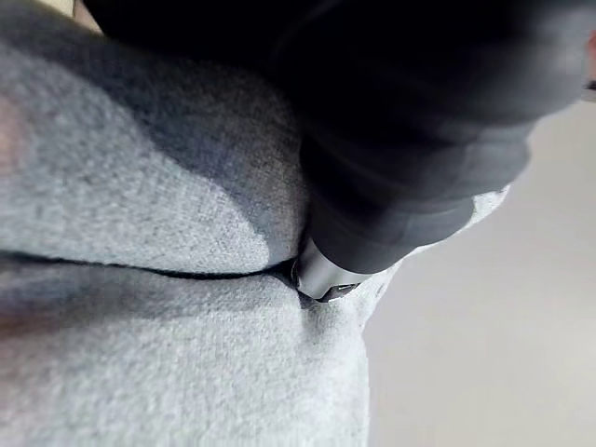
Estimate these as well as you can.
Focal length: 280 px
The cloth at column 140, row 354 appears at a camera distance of 2.8 in.
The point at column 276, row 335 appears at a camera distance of 3.0 in.
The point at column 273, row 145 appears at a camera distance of 2.6 in.
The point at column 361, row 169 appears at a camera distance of 2.5 in.
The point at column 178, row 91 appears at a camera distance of 2.6 in.
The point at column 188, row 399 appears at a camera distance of 2.8 in.
